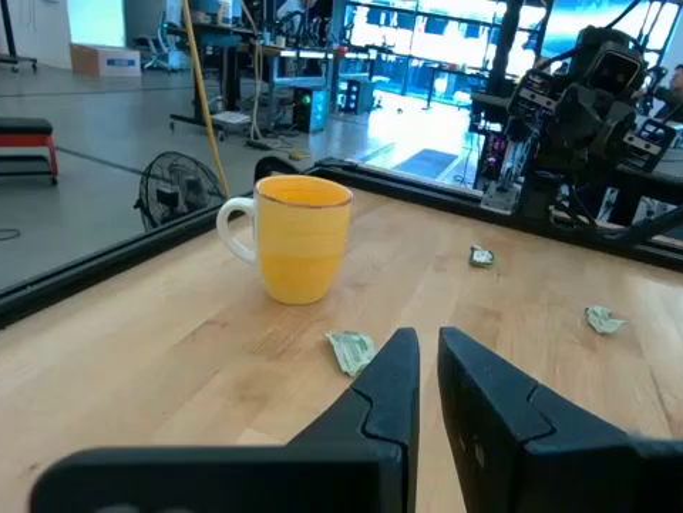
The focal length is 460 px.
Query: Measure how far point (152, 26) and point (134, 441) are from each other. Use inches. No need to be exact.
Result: 253 inches.
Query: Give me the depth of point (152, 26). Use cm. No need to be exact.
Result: 565 centimetres.
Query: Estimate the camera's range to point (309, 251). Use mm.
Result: 402 millimetres.
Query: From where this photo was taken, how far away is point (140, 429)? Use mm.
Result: 288 millimetres.
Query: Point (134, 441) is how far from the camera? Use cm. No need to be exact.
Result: 28 centimetres.
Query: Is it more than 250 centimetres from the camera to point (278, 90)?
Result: Yes.
